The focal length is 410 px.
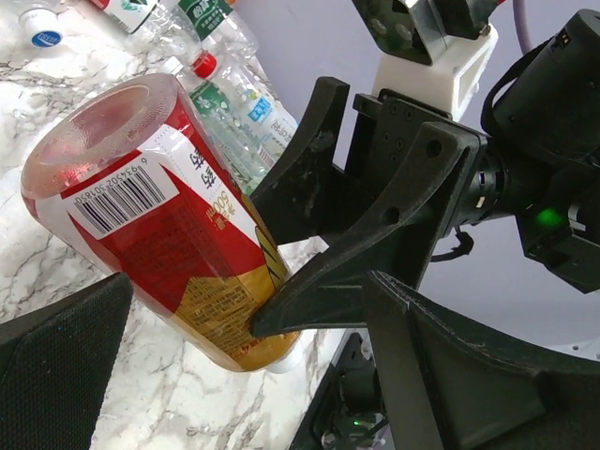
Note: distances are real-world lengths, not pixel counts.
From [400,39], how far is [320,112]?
0.05 meters

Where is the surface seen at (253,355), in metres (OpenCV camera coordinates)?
(-0.023, 0.064, 0.198)

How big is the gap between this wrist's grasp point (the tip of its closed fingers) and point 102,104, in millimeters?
87

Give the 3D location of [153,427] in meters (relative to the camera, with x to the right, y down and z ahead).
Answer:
(-0.134, 0.184, 0.356)

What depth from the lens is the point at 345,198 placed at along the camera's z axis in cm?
24.6

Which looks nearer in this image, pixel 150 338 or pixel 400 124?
pixel 400 124

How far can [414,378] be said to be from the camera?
105 millimetres

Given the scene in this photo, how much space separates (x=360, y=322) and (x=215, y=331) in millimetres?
74

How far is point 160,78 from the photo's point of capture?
0.482 feet

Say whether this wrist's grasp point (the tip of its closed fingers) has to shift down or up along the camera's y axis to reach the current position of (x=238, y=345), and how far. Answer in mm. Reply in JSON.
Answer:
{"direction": "down", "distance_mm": 36}

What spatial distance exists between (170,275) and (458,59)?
160mm

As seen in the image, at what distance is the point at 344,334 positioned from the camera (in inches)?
25.87

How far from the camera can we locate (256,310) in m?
0.18

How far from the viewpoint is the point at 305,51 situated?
2.302 ft

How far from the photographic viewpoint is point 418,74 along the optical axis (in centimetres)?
20.8

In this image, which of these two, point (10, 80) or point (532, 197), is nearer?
point (532, 197)

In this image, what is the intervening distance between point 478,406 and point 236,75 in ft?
1.69

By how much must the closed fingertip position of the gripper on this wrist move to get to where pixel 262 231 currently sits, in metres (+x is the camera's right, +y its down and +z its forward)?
(0.004, -0.018, 0.028)

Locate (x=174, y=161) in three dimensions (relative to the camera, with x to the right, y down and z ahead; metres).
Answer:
(-0.040, -0.020, 0.126)

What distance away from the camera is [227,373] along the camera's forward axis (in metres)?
0.44

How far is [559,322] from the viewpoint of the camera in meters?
0.76

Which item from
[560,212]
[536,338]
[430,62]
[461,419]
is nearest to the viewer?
[461,419]

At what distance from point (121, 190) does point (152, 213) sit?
0.042ft

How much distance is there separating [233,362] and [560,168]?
223 mm

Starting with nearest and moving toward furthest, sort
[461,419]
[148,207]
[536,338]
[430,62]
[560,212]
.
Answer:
[461,419]
[148,207]
[430,62]
[560,212]
[536,338]

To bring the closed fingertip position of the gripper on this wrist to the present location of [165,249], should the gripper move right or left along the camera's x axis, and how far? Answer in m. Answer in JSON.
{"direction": "left", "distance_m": 0.028}

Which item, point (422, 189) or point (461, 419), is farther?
point (422, 189)
